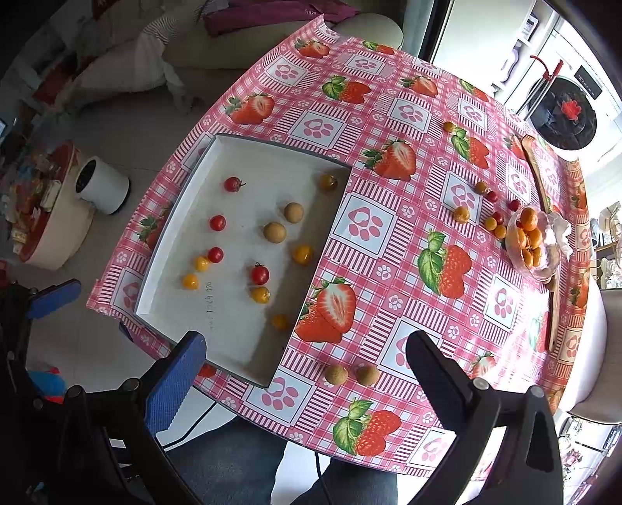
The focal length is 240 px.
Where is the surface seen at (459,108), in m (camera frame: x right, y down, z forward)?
(0.316, -0.320, 0.334)

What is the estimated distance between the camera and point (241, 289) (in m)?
0.288

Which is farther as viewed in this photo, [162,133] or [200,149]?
[162,133]

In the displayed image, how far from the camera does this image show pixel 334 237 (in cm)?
29.8

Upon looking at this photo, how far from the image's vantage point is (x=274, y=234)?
277 millimetres

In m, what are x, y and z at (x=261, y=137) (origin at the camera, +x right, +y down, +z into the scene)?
(-0.069, -0.202, 0.335)

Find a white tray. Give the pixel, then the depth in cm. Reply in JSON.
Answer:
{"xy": [233, 342], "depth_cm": 27.8}

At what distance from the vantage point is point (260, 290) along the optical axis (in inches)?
10.81

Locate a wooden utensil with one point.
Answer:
(536,170)

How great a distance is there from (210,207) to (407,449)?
445 millimetres

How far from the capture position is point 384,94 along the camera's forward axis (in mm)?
344

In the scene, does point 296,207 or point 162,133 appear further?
point 162,133

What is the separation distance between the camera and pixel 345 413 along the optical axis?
0.258m

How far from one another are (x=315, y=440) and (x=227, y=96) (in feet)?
1.715

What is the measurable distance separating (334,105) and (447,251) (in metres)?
0.298

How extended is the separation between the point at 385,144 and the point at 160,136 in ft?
4.251

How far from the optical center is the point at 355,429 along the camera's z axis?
252mm

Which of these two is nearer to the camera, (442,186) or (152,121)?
(442,186)

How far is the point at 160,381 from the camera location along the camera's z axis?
69 mm
